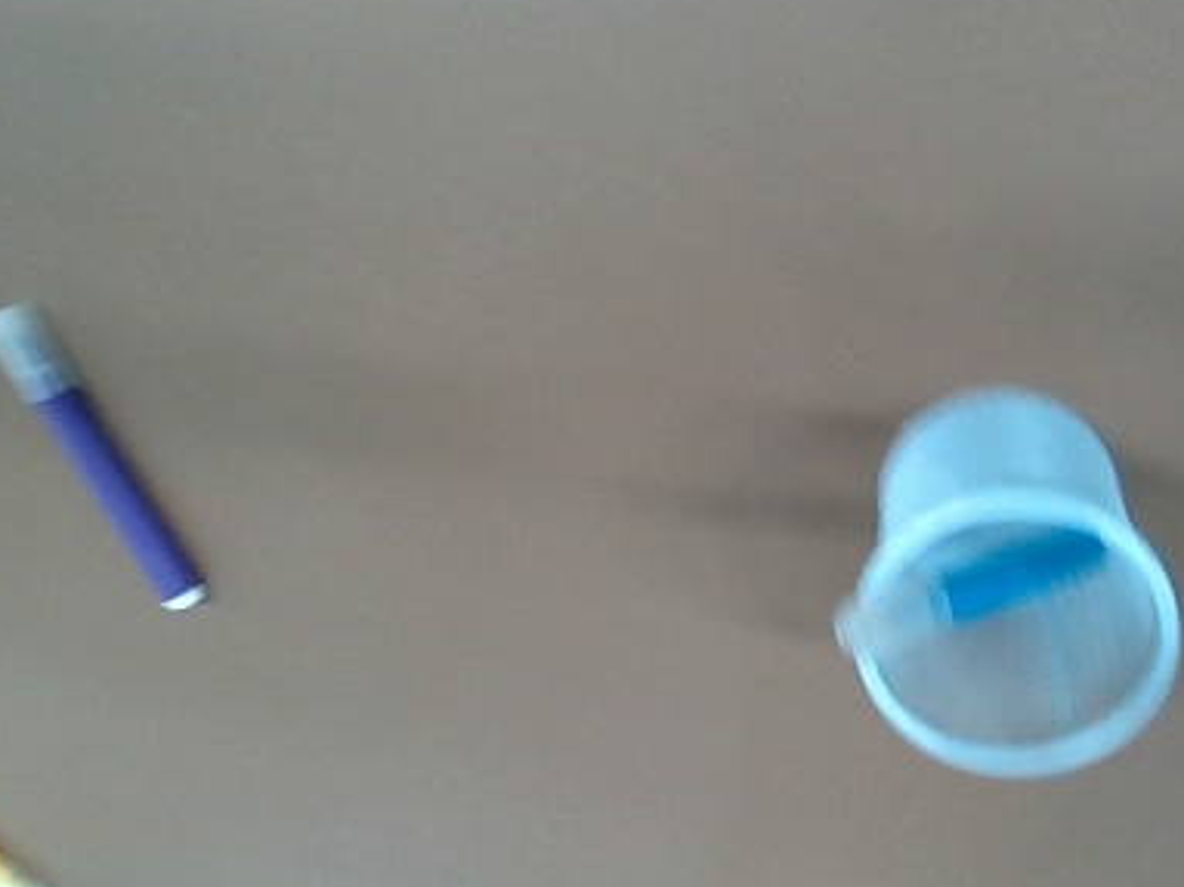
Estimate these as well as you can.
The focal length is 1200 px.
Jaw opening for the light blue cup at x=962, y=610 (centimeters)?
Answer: Around 8.6 centimeters, I'd say.
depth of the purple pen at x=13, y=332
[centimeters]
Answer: That's 45.0 centimeters.
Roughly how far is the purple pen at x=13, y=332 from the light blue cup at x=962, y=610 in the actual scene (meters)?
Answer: Looks like 0.366 meters.
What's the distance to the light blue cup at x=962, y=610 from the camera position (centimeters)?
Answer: Roughly 35.6 centimeters.
